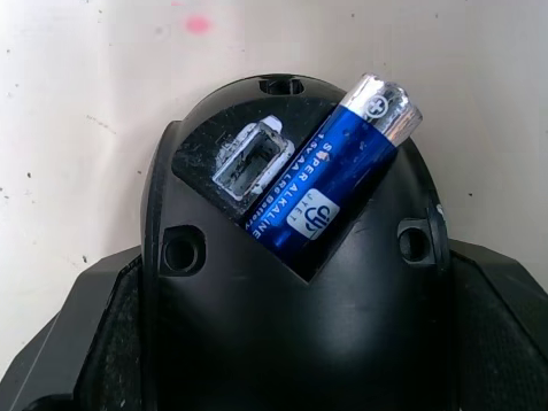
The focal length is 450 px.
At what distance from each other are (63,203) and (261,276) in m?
0.057

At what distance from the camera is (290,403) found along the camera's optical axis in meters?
0.077

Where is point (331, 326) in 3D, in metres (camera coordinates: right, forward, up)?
(0.010, 0.078, -0.021)

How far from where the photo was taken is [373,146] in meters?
0.079

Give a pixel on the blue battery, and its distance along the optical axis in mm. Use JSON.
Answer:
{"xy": [332, 178], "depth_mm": 79}

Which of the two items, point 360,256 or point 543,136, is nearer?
point 360,256

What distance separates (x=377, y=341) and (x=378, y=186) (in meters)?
0.027

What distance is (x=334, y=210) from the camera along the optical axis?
7.9 centimetres

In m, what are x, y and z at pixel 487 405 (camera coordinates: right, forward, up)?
(0.035, 0.074, -0.032)

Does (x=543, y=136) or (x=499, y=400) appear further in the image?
(x=543, y=136)

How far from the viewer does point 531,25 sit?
111 millimetres

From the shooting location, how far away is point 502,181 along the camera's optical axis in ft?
0.352

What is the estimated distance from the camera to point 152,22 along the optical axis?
0.110 m

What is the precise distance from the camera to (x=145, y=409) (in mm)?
78

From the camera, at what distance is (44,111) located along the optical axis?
0.354 feet

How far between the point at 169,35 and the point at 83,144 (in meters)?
0.034
